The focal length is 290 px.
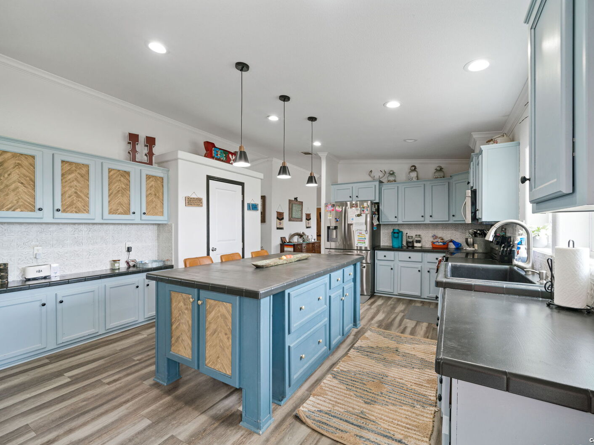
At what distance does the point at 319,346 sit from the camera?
257cm

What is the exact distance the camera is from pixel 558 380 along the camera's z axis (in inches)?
28.4

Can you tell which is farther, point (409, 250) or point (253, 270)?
point (409, 250)

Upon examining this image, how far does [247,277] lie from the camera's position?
2.15m

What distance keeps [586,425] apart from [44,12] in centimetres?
337

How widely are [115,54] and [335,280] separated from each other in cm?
283

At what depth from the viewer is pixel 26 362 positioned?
2.54 metres

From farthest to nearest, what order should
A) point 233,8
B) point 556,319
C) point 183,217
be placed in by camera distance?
point 183,217
point 233,8
point 556,319

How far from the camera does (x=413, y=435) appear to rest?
1748mm

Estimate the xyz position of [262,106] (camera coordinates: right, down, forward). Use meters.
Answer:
(-0.41, -1.37, 3.37)

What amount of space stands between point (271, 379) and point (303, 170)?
588cm

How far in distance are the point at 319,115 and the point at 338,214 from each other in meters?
2.19

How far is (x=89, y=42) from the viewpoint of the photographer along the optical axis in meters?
2.25

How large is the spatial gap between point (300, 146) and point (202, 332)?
12.7 feet

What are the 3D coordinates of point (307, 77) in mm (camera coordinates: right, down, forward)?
(96, -1362, 2704)

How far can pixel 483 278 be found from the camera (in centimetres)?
272

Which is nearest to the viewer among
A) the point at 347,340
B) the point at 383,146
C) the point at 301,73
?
the point at 301,73

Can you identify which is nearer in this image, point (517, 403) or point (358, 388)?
point (517, 403)

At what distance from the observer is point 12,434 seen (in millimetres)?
1702

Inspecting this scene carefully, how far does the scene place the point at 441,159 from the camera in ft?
18.5

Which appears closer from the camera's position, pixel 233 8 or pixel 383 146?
pixel 233 8

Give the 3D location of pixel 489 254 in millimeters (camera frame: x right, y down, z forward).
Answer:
(2513, 413, 3764)

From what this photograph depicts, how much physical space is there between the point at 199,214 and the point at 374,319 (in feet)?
9.31
